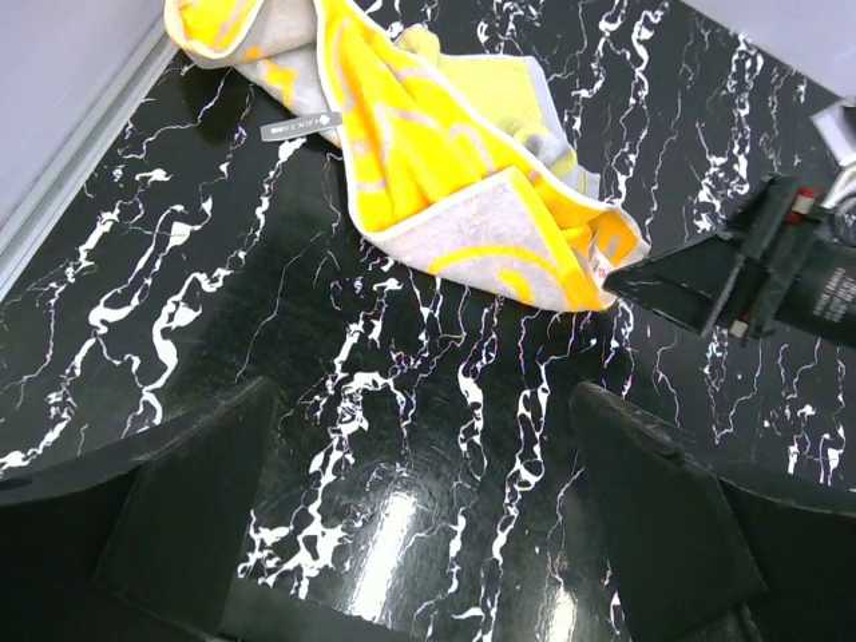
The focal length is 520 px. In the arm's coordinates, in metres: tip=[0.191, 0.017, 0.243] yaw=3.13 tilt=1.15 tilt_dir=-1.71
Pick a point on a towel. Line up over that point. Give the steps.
Towel: pixel (450, 194)
Where the gripper would land: (337, 437)
Error right in the picture ≈ 0.071 m
Error up in the picture ≈ 0.182 m
Picture right, in the arm's axes = (cos(yaw), sin(yaw)) = (cos(3.13), sin(3.13)) = (-1.000, 0.012)
Picture up, in the arm's axes = (-sin(yaw), cos(yaw)) = (-0.012, -1.000)
Move = error right · picture right + error up · picture up = 0.071 · (-1.000, 0.012) + 0.182 · (-0.012, -1.000) = (-0.073, -0.181) m
Target = tip + move = (0.191, 0.017) + (-0.073, -0.181) = (0.118, -0.164) m
Distance to move = √((-0.073)² + (-0.181)²) = 0.195 m
Lined up to begin with (within 0.02 m)? 0.195 ≥ 0.02, so no
